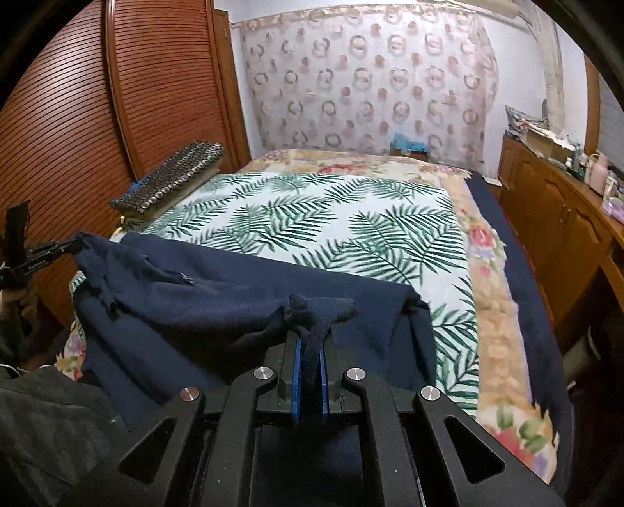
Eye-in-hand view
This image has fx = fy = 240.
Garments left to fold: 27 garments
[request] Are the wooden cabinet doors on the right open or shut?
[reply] Shut
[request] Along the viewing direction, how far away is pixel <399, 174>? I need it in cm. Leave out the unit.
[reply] 112.6
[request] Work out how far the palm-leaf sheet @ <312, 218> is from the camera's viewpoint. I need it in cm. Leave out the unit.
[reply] 36.9
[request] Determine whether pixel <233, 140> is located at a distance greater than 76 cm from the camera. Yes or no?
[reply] yes
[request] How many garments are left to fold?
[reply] There are 27 garments left to fold.
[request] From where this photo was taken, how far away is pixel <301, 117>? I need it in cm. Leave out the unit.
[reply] 191.8
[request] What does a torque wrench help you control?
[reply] How tightly a bolt is turned
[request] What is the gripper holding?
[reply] The gripper is holding a piece of dark navy fabric.
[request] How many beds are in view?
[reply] There is one bed in view.
